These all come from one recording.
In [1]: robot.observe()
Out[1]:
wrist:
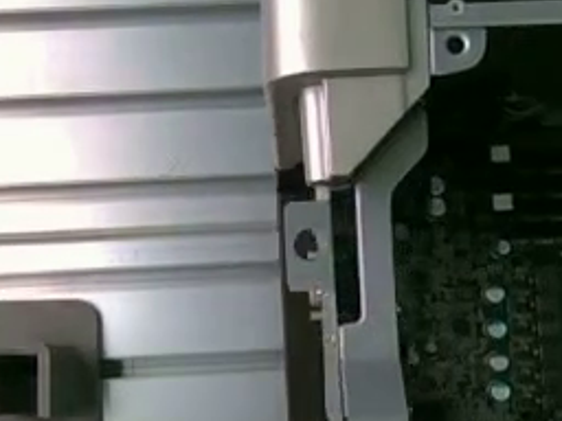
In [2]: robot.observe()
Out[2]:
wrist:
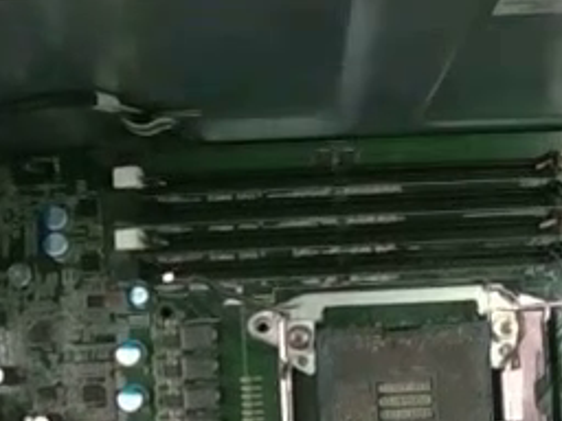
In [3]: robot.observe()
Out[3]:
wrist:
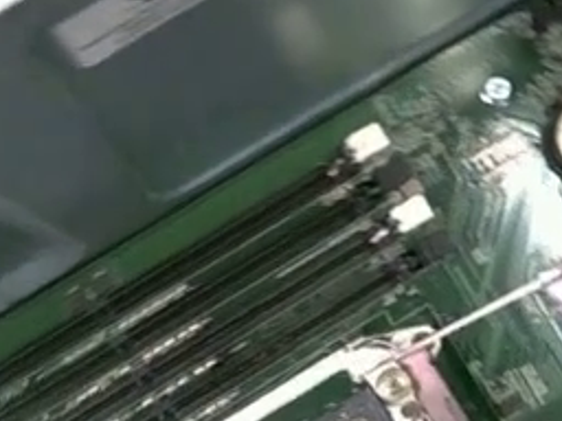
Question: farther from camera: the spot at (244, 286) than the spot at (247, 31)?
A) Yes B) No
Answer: A

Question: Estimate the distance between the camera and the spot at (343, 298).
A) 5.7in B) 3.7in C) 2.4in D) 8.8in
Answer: D

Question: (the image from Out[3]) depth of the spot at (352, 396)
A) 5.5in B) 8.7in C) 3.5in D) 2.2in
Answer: B

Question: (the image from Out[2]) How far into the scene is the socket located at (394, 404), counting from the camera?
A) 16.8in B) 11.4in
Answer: B

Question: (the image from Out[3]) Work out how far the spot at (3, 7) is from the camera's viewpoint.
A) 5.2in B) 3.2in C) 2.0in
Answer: B

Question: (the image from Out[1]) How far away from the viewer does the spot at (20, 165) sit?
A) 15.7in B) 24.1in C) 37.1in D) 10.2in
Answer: A

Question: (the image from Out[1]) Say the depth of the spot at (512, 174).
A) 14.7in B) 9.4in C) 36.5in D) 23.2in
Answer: A

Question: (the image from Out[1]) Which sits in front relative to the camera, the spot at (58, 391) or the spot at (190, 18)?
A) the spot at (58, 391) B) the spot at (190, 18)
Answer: A

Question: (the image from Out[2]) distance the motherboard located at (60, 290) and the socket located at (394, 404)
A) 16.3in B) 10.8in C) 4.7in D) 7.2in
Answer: C

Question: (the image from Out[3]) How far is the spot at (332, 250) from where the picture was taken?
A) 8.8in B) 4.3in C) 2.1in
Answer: A

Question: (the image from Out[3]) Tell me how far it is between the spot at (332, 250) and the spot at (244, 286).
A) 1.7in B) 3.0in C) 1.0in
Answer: C

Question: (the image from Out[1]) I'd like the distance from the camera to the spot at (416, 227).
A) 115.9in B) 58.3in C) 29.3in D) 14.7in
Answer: D

